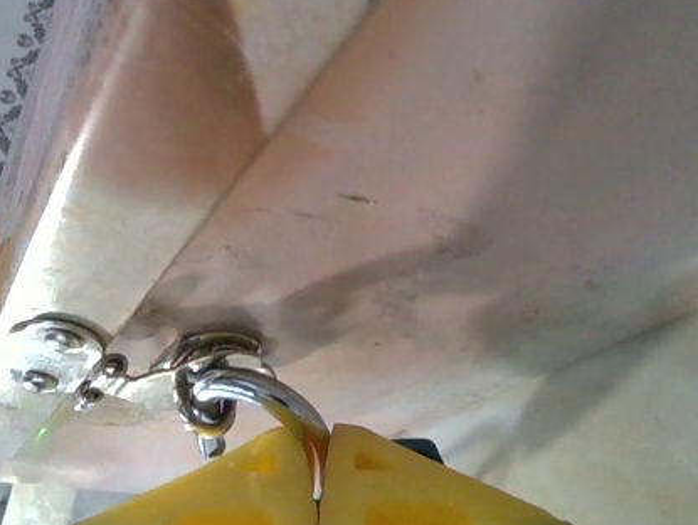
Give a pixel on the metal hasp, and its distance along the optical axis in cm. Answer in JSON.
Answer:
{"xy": [79, 360], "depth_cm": 9.5}

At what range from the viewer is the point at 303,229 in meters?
0.072

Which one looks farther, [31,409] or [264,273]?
[31,409]

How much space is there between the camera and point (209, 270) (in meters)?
0.079

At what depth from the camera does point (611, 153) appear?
64mm

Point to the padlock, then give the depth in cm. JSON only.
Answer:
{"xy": [264, 396], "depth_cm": 9.0}

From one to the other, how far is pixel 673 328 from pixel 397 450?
0.044 m

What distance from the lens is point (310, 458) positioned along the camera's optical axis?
84 millimetres

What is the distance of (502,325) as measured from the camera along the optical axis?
0.099 meters

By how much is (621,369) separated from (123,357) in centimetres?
7.6

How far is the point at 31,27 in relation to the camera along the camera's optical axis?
63.3cm

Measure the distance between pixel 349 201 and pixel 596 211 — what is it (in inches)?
1.06

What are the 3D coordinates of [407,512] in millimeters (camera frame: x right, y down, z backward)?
(6, 27, -74)

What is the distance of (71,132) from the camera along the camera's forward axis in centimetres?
5.8

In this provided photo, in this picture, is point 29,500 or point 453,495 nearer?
point 453,495

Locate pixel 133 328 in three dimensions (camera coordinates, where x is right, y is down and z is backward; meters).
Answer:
(-0.030, 0.009, -0.093)

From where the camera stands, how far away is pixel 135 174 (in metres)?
0.061

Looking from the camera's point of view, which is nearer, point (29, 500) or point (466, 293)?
point (466, 293)
